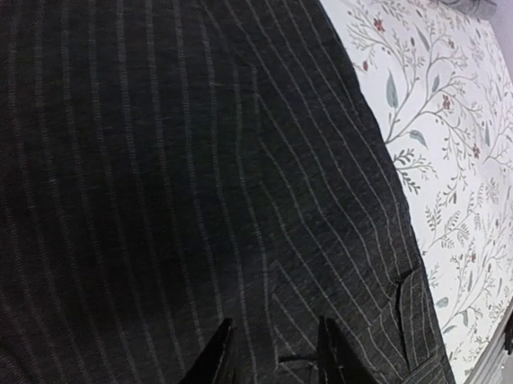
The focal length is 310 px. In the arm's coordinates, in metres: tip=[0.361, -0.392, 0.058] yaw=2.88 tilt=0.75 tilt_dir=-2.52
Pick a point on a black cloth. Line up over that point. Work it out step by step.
Black cloth: at (173, 144)
Where the gripper would land: (229, 298)
Gap right in the image ≈ -0.026 m
Gap up in the image ≈ 0.067 m
Image right, in the arm's axes = (cos(yaw), sin(yaw)) = (cos(2.88), sin(2.88)) = (-0.966, 0.259)
Image up, in the arm's axes = (-sin(yaw), cos(yaw)) = (-0.259, -0.966)
Move = gap right × image right + gap up × image up = -0.026 × (-0.966, 0.259) + 0.067 × (-0.259, -0.966) = (0.008, -0.071) m
Target = tip + move = (0.361, -0.392) + (0.008, -0.071) = (0.369, -0.463) m
Length of the move = √(0.008² + (-0.071)²) = 0.071 m
Lined up before the move (within 0.02 m)? 0.071 ≥ 0.02, so no
